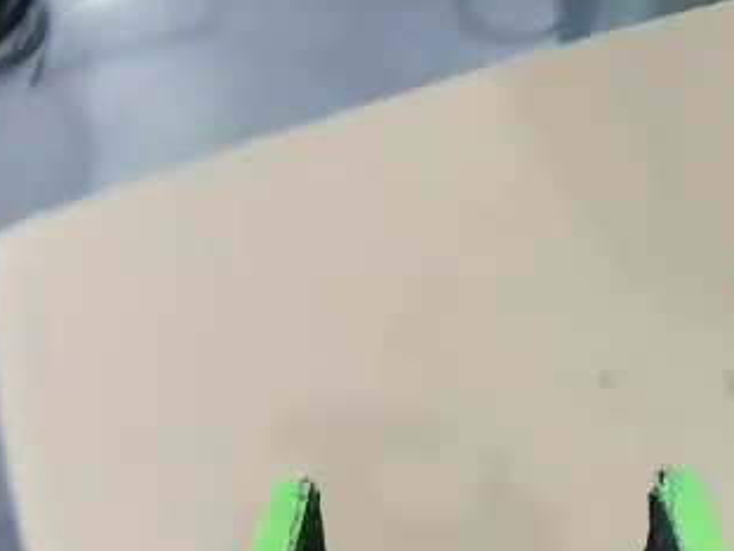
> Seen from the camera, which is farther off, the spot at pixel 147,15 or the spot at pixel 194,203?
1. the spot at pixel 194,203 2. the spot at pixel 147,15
2
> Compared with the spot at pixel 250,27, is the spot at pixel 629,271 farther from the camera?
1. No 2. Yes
1
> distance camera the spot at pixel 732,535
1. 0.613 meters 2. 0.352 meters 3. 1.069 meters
2
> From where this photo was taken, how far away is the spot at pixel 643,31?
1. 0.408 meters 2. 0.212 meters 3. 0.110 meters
1
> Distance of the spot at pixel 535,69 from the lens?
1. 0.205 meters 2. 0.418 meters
2
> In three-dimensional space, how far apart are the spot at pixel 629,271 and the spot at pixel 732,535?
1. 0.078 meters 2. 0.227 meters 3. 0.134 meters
3
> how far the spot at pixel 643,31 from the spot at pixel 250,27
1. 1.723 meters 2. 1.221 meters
2
